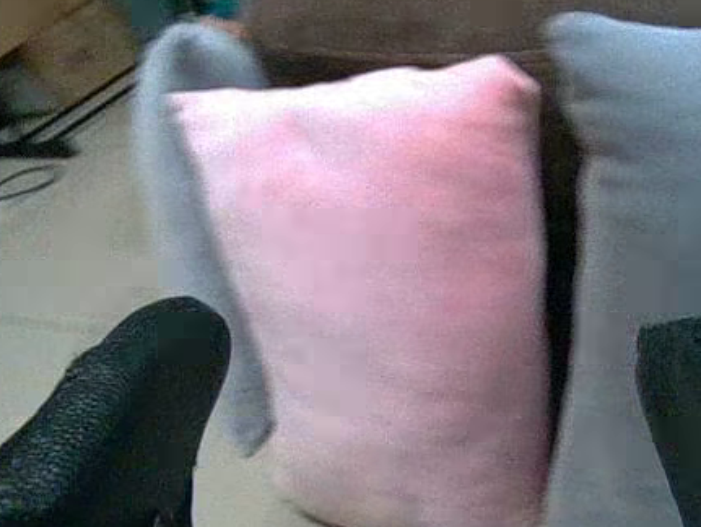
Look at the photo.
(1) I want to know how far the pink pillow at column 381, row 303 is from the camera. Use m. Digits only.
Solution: 0.414
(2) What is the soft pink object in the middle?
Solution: A pillow
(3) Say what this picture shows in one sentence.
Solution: A pink pillow stands upright between two grey ones, with black gripper fingers at the left and right edges.
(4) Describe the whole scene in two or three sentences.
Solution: A pink pillow stands upright in the middle, with a grey pillow on either side and a dark brown surface behind them. Two black, textured gripper fingers reach in from the lower left and right. A pale floor is visible on the left, with some dark thin bars and a thin dark loop lying on it.
